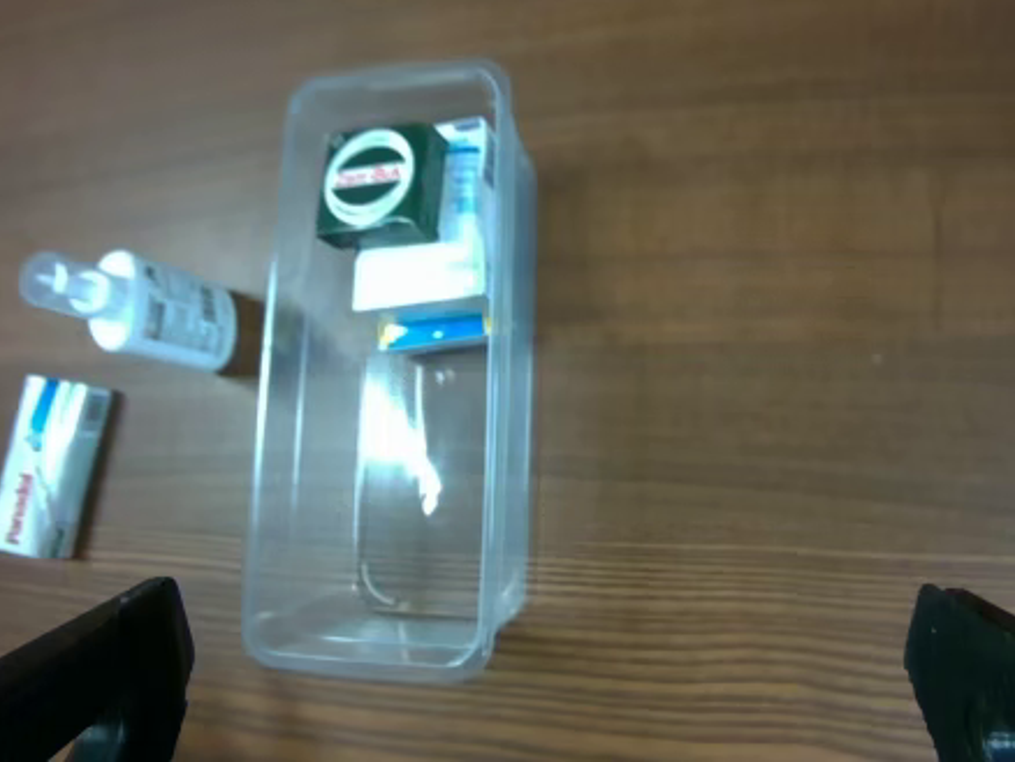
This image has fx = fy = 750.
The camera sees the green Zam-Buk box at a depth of 0.40 metres.
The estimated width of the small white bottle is 0.06 metres.
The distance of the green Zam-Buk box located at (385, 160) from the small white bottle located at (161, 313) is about 0.17 metres.
